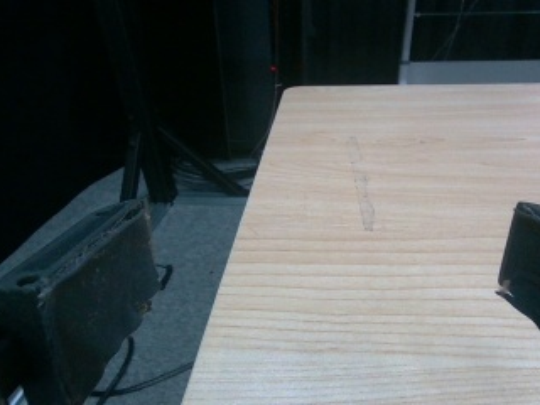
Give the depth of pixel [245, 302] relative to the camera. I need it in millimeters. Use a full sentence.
The distance from the camera to pixel [245, 302] is 175 millimeters.
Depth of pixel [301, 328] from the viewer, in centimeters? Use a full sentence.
The camera sees pixel [301, 328] at a depth of 16.0 centimeters.
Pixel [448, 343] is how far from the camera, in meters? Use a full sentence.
The z-distance from the camera to pixel [448, 343] is 0.146 meters.
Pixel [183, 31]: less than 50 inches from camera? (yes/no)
Yes
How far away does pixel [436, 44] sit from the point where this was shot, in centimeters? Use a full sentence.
Pixel [436, 44] appears at a camera distance of 123.1 centimeters.
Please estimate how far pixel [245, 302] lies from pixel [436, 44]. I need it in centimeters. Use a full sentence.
Pixel [245, 302] and pixel [436, 44] are 134.8 centimeters apart.
